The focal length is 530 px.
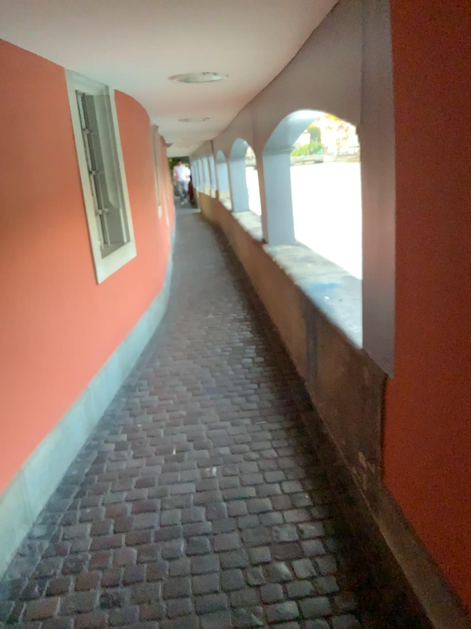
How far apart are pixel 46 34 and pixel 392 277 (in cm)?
173

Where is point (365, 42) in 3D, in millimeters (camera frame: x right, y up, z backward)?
(426, 863, -1714)

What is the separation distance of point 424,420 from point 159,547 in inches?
45.0

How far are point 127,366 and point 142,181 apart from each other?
1686 mm

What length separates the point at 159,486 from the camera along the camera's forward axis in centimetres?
242

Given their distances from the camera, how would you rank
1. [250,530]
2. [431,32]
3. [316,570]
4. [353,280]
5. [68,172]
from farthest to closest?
1. [353,280]
2. [68,172]
3. [250,530]
4. [316,570]
5. [431,32]

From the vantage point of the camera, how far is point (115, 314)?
144 inches

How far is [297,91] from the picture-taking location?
301 cm

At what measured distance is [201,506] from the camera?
2.25m

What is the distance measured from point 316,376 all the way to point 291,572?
1208 millimetres

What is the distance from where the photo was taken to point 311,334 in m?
2.93

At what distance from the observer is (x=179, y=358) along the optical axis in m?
3.99

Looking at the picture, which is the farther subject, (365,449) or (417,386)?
(365,449)

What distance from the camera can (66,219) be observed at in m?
2.83

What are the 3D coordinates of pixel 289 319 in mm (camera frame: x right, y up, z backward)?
(408, -88, -3910)

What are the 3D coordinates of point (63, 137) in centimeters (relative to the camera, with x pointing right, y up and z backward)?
(-93, 92, -286)

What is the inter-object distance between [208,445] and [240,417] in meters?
0.33

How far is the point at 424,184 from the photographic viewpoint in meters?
1.40

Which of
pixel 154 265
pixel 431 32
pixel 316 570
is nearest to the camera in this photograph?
pixel 431 32

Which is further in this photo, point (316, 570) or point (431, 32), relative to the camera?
point (316, 570)

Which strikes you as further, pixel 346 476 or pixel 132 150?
pixel 132 150

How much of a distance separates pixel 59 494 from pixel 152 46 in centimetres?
215

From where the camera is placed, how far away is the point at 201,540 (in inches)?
80.7
